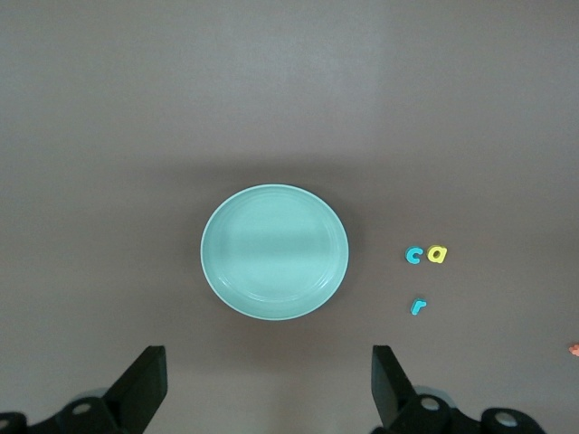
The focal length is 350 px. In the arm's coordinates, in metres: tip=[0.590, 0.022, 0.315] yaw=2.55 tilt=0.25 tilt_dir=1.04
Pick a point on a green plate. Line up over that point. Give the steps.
Green plate: pixel (274, 241)
Going straight down, the gripper lands at: (279, 191)
Gap right in the image ≈ -0.010 m
Gap up in the image ≈ -0.073 m
Image right, in the arm's axes = (cos(yaw), sin(yaw)) = (cos(2.55), sin(2.55)) = (-0.830, 0.558)
Image up, in the arm's axes = (-sin(yaw), cos(yaw)) = (-0.558, -0.830)
Move = gap right × image right + gap up × image up = -0.010 × (-0.830, 0.558) + (-0.073) × (-0.558, -0.830) = (0.049, 0.055) m
New position = tip + move = (0.590, 0.022) + (0.049, 0.055) = (0.639, 0.077) m
Length of the move = √(0.049² + 0.055²) = 0.074 m
Lined up before moving (within 0.02 m)? 0.074 ≥ 0.02, so no
